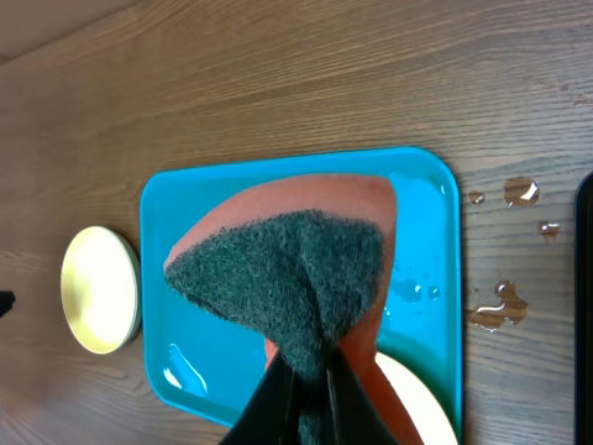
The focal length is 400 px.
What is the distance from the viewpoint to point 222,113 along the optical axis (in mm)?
481

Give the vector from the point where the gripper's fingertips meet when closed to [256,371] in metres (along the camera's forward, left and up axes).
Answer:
(0.363, 0.048, -0.135)

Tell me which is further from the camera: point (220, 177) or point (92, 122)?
point (92, 122)

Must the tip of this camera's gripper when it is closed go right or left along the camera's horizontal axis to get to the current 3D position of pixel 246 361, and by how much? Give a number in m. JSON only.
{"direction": "left", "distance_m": 0.060}

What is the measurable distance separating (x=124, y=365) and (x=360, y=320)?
611mm

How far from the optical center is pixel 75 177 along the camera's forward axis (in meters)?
0.666

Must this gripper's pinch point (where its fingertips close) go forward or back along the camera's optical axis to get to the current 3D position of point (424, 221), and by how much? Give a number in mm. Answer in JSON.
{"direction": "forward", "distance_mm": 253}

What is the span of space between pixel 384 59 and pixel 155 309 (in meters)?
0.425

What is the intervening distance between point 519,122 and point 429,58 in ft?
0.313

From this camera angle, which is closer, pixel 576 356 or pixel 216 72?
pixel 576 356

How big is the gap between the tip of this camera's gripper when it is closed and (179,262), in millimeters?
39

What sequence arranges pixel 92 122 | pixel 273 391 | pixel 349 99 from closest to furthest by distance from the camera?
pixel 273 391 → pixel 349 99 → pixel 92 122

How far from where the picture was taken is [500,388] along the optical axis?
318 mm

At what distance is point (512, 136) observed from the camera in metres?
0.310

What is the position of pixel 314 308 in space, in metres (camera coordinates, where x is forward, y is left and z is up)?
(0.085, -0.004, -0.018)

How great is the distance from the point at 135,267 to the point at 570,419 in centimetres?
51.4

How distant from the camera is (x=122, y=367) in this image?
1.985 feet

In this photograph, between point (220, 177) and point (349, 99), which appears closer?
point (349, 99)

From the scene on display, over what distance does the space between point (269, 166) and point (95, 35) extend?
0.414 m

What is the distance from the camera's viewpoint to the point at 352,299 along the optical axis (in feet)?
0.291

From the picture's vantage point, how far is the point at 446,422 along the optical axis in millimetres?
328

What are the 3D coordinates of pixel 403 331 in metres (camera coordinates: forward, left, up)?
(0.361, -0.097, -0.099)

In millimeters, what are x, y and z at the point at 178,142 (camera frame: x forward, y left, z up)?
(527, 153, 104)

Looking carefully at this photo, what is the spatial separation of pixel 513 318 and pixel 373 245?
27.9 cm

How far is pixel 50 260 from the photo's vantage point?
71.7 cm

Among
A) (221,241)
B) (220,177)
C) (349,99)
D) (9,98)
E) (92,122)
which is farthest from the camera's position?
(9,98)

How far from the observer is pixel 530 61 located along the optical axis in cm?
30.2
